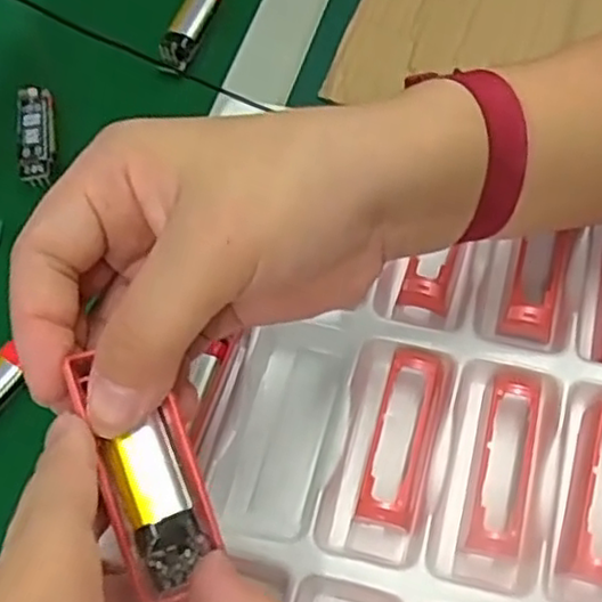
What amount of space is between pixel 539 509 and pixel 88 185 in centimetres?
22.4

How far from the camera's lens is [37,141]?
0.451 m

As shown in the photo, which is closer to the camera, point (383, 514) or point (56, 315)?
point (56, 315)

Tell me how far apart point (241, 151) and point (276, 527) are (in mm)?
185

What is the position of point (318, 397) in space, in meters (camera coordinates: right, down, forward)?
(0.009, 0.048, 0.379)

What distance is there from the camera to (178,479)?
231 millimetres

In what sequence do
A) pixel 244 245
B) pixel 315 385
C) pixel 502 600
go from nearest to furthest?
pixel 244 245 → pixel 502 600 → pixel 315 385

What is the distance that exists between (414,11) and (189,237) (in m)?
0.328

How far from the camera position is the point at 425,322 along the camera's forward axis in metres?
0.384

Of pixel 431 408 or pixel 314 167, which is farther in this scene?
pixel 431 408

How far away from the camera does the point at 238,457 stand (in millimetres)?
357

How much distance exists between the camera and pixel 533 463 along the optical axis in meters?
0.330

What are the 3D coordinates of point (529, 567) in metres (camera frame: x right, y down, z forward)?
(0.097, 0.113, 0.313)

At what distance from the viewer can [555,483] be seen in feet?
1.078

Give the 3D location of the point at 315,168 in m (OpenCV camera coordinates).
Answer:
(0.004, -0.039, 0.226)

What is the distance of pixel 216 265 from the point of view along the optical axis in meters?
0.216

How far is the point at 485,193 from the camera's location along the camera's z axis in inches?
10.79

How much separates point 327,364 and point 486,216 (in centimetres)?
13.0

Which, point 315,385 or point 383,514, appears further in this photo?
point 315,385

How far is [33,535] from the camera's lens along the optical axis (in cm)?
17.6

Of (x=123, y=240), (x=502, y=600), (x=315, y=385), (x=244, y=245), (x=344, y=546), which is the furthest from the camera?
(x=315, y=385)

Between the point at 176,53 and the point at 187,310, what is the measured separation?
11.91 inches

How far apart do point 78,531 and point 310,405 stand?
7.96 inches
